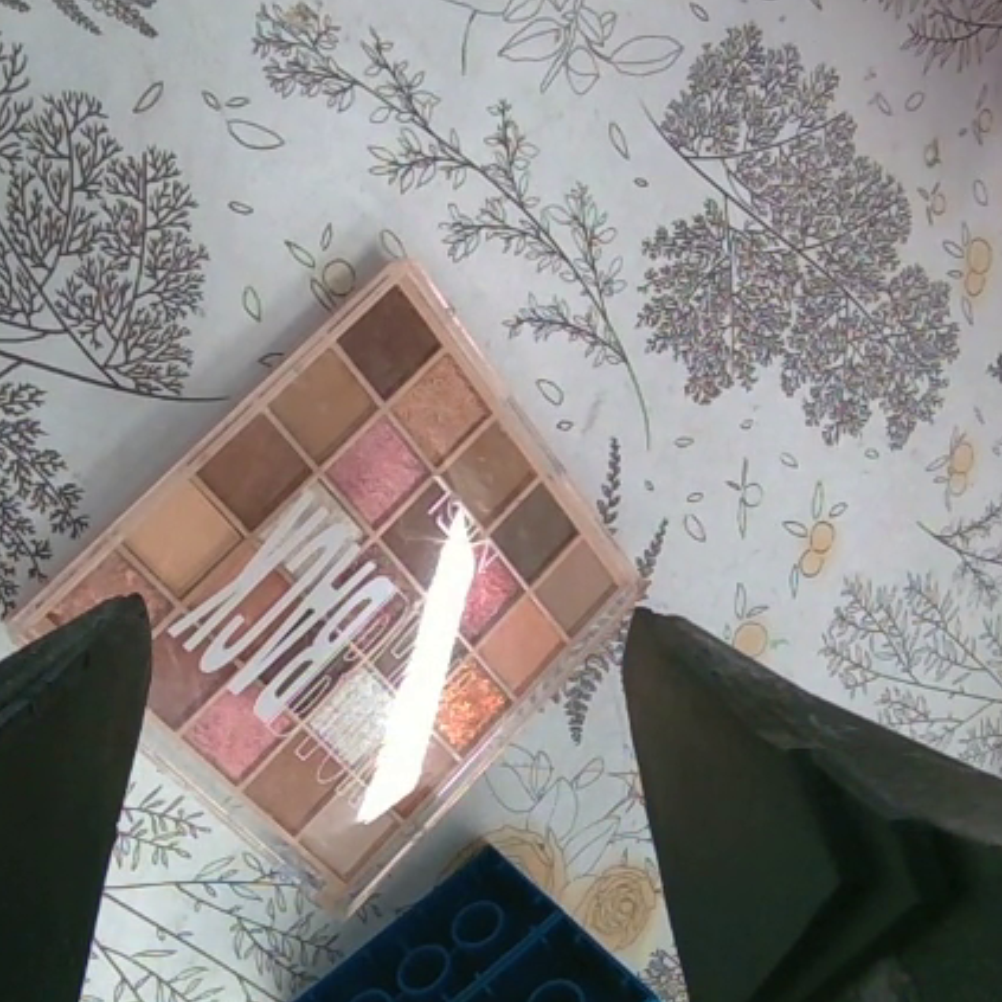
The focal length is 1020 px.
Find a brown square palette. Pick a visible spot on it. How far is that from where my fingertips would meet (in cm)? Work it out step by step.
Where the fingertips would meet: pixel (385, 637), depth: about 14.9 cm
Brown square palette: pixel (370, 562), depth: about 21.9 cm
Forward = object depth - fingertip depth = 21.9 - 14.9 = 7.0 cm
Right of the fingertips: about -0.4 cm
Down from the fingertips: about -0.7 cm
Distance = sqrt(forward^2 + right^2 + down^2) = sqrt(7.0^2 + (-0.4)^2 + (-0.7)^2) = 7.0 cm
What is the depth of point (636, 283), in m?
0.24
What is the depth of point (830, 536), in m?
0.29
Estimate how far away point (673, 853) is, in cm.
12.7
